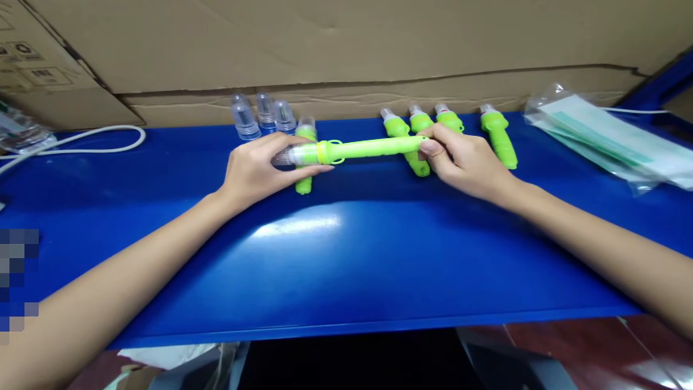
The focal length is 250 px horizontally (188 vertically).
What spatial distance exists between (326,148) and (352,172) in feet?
0.313

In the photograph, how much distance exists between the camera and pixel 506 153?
0.370m

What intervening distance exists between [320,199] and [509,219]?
0.726 feet

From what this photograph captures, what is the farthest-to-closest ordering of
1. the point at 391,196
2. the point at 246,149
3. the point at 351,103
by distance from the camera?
1. the point at 351,103
2. the point at 391,196
3. the point at 246,149

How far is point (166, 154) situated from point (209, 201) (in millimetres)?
255

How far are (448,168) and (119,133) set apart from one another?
0.511m

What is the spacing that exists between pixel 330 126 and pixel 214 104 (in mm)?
209

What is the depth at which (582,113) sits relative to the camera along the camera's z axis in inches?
16.11

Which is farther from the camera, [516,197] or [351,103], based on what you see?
[351,103]

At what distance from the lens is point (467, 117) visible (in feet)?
1.559

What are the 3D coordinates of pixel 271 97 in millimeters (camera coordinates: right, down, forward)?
(-123, -210, 377)

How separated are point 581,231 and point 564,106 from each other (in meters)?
0.333

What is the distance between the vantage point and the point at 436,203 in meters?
0.323

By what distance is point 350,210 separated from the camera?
0.313 metres

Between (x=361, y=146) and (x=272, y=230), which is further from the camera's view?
(x=272, y=230)

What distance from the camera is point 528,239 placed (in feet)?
0.976

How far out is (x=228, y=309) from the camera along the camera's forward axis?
0.243 meters

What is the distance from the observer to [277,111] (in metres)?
0.362

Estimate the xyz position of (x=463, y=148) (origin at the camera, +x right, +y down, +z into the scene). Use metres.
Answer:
(0.113, -0.061, 0.249)

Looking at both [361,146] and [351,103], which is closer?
[361,146]

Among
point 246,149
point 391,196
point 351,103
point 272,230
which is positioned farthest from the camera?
point 351,103

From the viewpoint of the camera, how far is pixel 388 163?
36.4 cm

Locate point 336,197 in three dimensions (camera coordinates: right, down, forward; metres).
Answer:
(-0.014, 0.004, 0.325)
